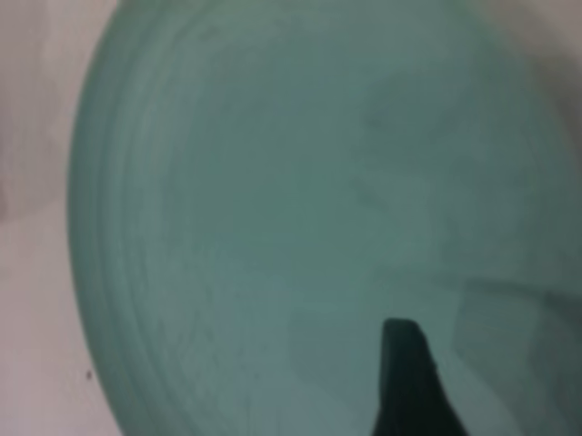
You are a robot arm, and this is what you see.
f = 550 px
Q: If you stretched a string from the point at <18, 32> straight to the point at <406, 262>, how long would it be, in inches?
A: 9.2
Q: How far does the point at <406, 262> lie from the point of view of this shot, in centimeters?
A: 14.7
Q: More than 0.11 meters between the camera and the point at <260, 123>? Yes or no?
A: yes
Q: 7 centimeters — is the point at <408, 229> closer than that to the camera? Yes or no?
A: no
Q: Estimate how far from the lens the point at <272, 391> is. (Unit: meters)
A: 0.186
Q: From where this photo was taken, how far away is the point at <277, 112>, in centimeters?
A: 16.9
